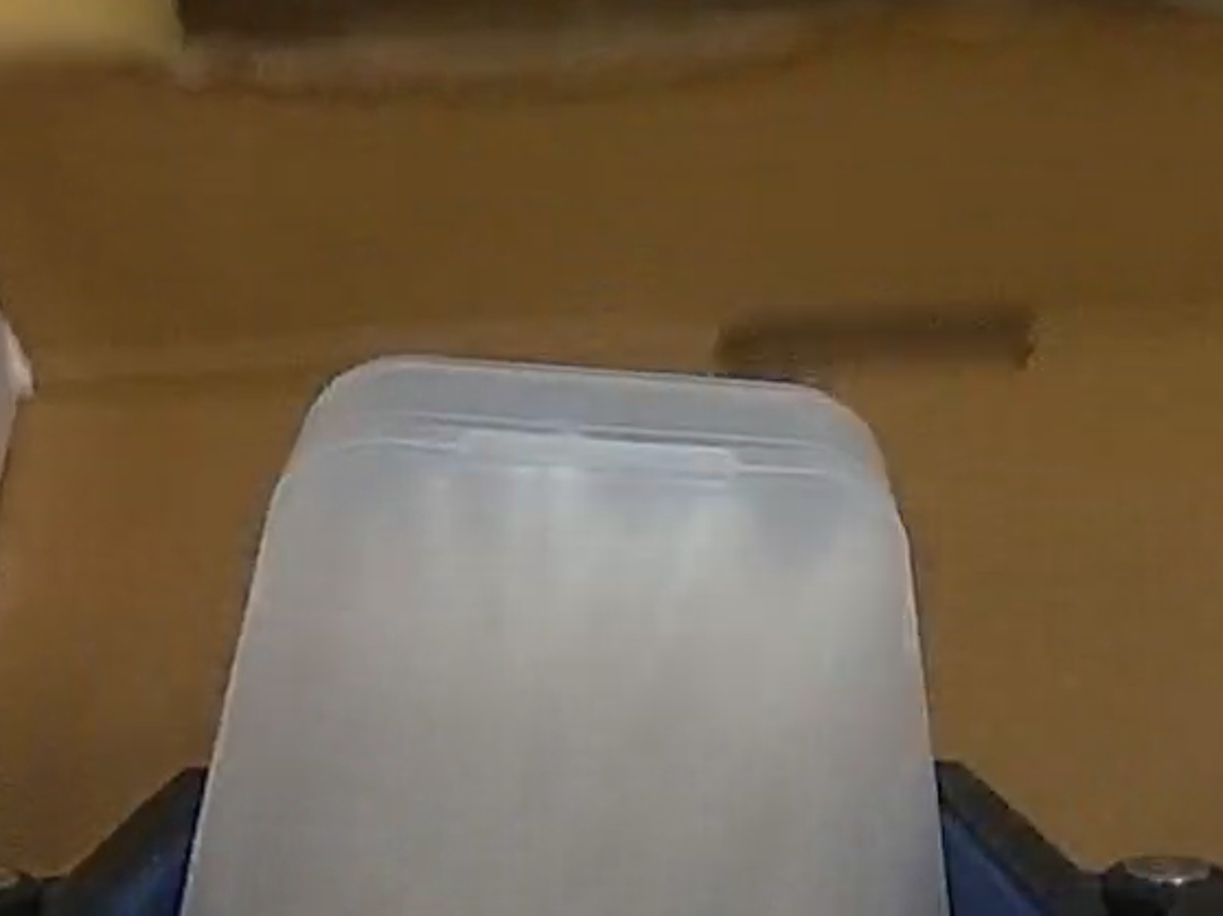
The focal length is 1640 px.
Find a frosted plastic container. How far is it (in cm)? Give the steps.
Location: (564, 774)
Edge pixels: (202, 799), (936, 811)
Apparent size = √((936 − 202)² + (811 − 799)²) = 734 px
Physical size ≈ 5.8 cm
Depth = focal length × physical size / apparent size = 1640 × 5.8 / 734 = 13.0 cm
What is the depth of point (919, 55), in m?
0.25
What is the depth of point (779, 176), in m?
0.27
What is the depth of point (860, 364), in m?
0.29
